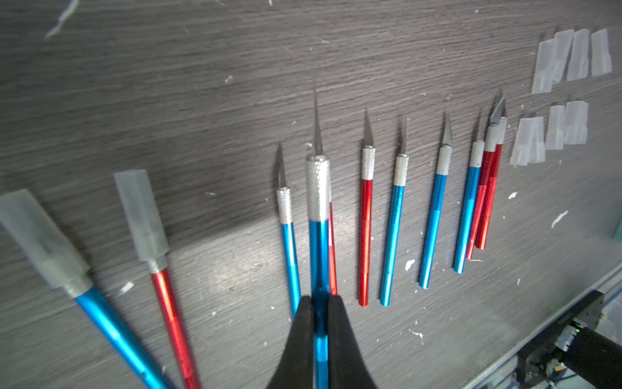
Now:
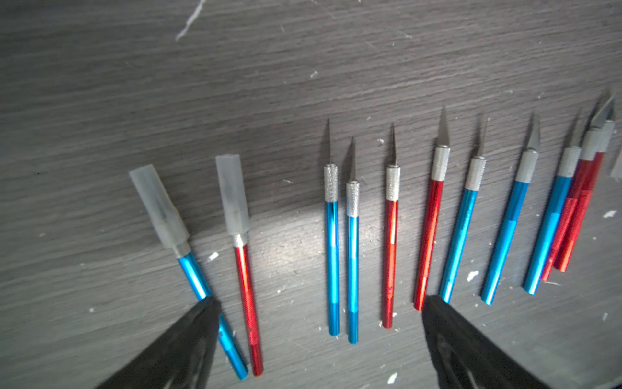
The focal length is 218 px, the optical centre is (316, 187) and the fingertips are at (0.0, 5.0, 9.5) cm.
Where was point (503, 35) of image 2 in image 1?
[412, 43]
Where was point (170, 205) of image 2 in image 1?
[58, 235]
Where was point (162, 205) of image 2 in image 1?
[44, 237]
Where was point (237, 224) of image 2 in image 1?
[150, 247]
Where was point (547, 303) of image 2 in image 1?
[474, 278]
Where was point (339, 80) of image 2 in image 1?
[258, 85]
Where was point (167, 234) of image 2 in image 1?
[55, 271]
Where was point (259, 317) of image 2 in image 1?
[193, 346]
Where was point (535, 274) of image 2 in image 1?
[461, 255]
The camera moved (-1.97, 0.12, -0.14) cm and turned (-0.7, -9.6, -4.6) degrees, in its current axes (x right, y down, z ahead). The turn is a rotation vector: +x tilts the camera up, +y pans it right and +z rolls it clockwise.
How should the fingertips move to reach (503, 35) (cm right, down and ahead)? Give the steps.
Match in image 1: (412, 43)
Lens distortion: small
With the camera's turn undone = (412, 43) rotated by (0.7, 9.6, 4.6) degrees = (474, 35)
Parallax in x = 474 - 503 = -29 px
Pixels from centre = 474 - 316 = 158 px
Depth = (focal length × move right - pixels from centre × move ahead) / parallax = (218 × (-1.97) - 158 × (-0.14)) / (-29) = (-429.46 - (-22.12)) / (-29) = -407.34 / (-29) = 14.0 cm
Right of the camera ≈ 12.1 cm
Down from the camera ≈ -9.2 cm
Offset = (right, down, depth) - fingertips = (12.1, -9.2, 14.0) - (0.0, 5.0, 9.5) = (12.1, -14.2, 4.5) cm
Would closing now pinch that exact spot? no
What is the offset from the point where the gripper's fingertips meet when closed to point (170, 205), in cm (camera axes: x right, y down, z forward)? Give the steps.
Match in image 1: (58, 235)
Lens distortion: small
With the camera's turn undone = (58, 235) rotated by (0.7, 9.6, 4.6) degrees = (130, 209)
Parallax in x = 130 - 170 = -40 px
Pixels from centre = 130 - 316 = -186 px
Depth = (focal length × move right - pixels from centre × move ahead) / parallax = (218 × (-1.97) - (-186) × (-0.14)) / (-40) = (-429.46 - 26.04) / (-40) = -455.5 / (-40) = 11.4 cm
Right of the camera = (x - centre x) × depth / focal length = (170 - 316) × 11.4 / 218 = -7.6 cm
Down from the camera = (y - centre y) × depth / focal length = (205 - 187) × 11.4 / 218 = 0.9 cm
Offset = (right, down, depth) - fingertips = (-7.6, 0.9, 11.4) - (0.0, 5.0, 9.5) = (-7.6, -4.1, 1.9) cm
Would closing now pinch that exact spot? no
